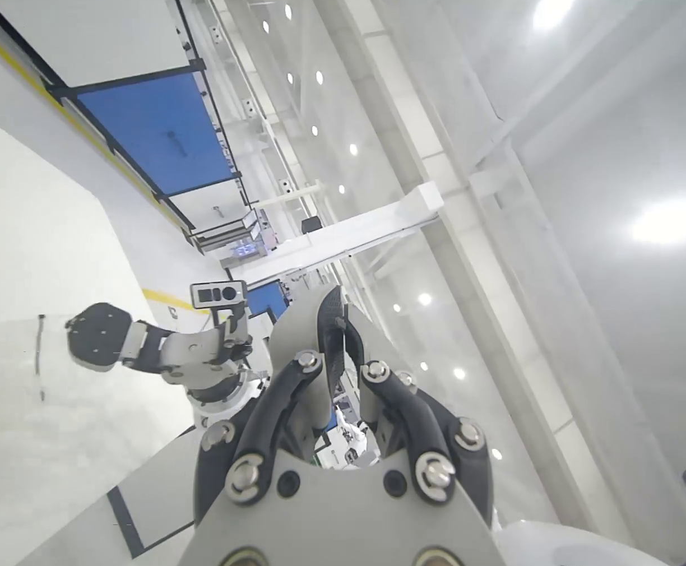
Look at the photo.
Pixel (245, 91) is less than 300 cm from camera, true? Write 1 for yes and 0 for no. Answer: 0
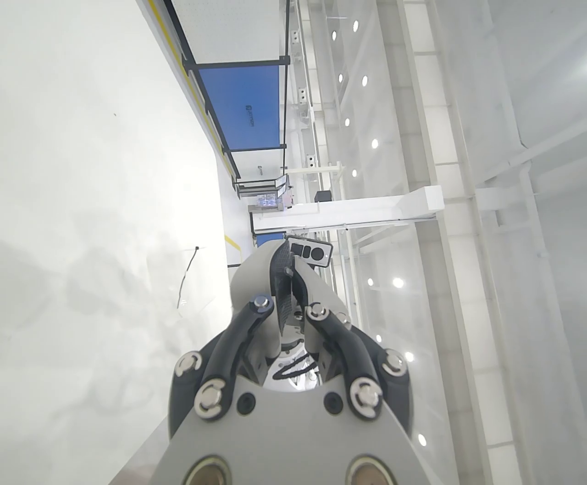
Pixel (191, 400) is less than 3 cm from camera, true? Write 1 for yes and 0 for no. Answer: 0
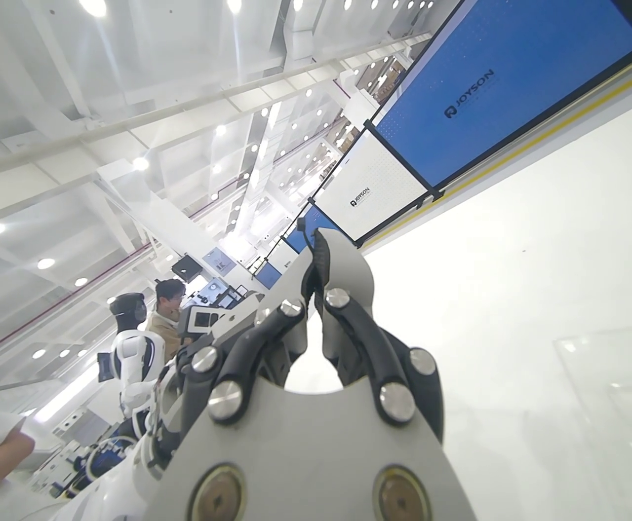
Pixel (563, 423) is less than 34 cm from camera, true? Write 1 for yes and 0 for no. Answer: 1
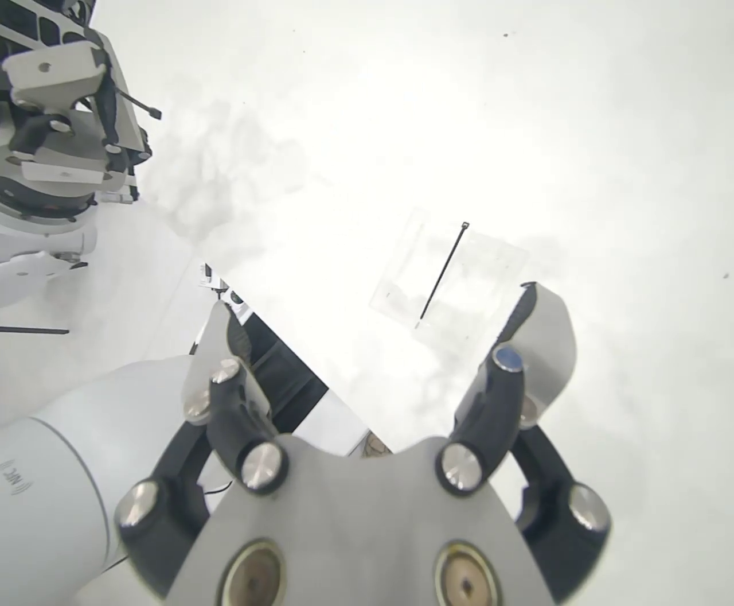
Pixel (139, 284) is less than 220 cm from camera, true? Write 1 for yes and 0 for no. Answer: 1
